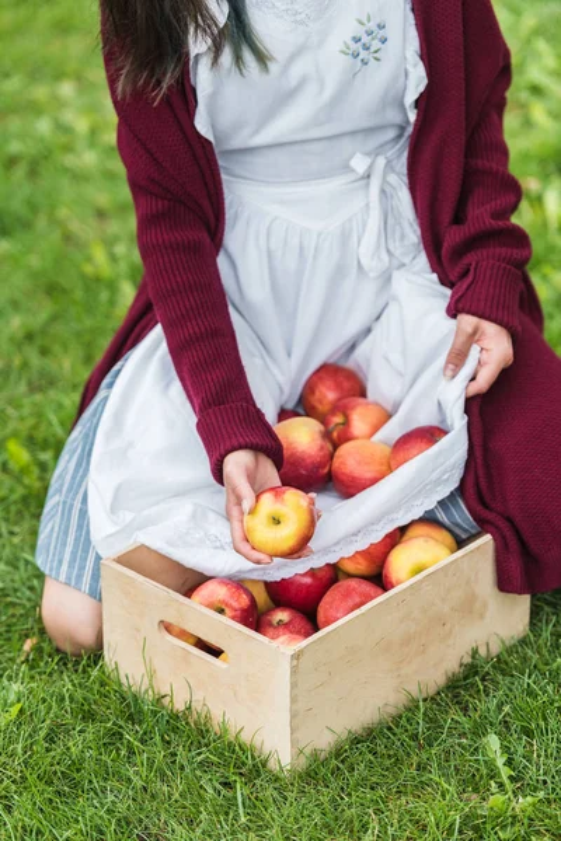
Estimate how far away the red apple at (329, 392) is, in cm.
235.7
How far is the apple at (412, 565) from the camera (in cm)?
199.8
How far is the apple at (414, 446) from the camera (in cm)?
211.3
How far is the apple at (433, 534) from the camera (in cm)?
207.6
